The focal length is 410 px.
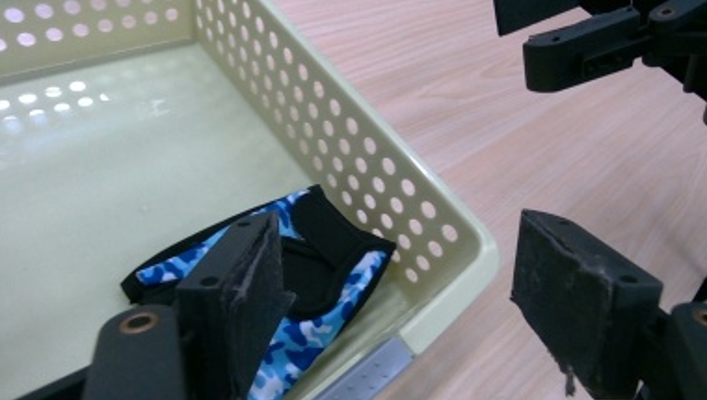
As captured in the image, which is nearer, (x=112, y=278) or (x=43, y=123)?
(x=112, y=278)

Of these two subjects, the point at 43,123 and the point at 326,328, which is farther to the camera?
the point at 43,123

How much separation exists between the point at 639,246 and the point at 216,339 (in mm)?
356

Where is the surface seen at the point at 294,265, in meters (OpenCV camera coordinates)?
(-0.031, 0.035, 0.216)

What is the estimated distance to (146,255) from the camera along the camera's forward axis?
8.61 inches

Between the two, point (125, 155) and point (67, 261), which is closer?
point (67, 261)

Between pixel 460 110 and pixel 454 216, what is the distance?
0.651 ft

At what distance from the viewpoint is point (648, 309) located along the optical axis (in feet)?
0.220

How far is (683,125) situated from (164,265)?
0.532 metres

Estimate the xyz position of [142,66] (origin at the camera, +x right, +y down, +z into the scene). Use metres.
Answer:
(-0.149, -0.095, 0.292)

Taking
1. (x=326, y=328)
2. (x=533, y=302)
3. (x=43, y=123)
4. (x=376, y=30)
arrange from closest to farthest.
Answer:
(x=533, y=302) → (x=326, y=328) → (x=43, y=123) → (x=376, y=30)

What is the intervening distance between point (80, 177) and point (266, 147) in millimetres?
108

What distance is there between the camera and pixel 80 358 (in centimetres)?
18.5

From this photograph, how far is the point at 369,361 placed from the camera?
134 mm

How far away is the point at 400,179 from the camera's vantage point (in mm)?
201

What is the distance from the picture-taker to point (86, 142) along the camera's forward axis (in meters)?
0.249

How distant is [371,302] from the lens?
231mm

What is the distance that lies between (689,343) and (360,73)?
322mm

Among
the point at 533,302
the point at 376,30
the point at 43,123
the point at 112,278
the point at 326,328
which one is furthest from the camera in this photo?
the point at 376,30

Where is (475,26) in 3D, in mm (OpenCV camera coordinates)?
(134, -190, 442)

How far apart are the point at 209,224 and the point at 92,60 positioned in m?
0.152

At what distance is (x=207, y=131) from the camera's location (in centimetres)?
27.5

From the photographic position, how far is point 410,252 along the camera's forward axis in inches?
8.53
